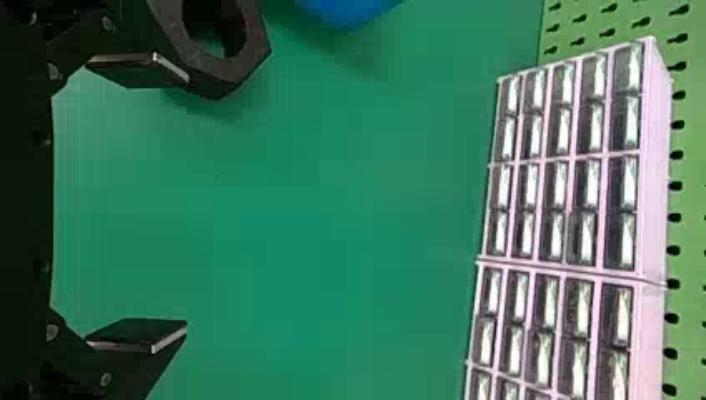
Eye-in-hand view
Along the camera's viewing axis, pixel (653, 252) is 48.2cm out.
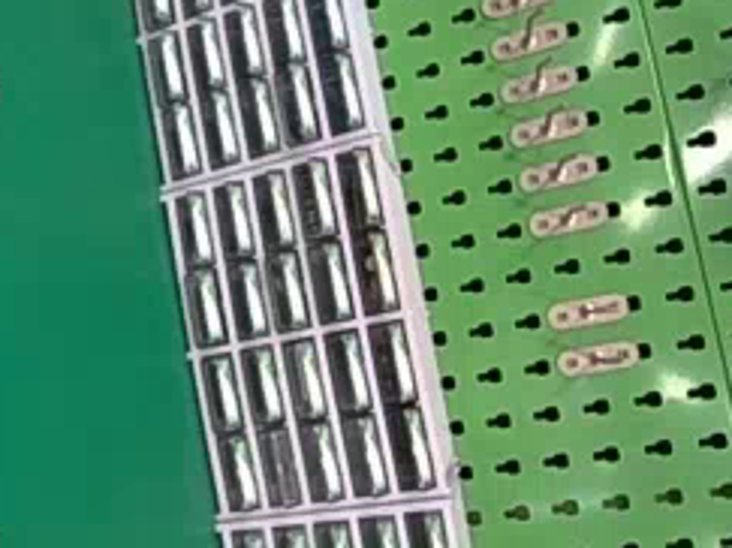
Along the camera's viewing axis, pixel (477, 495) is 71.3cm out.
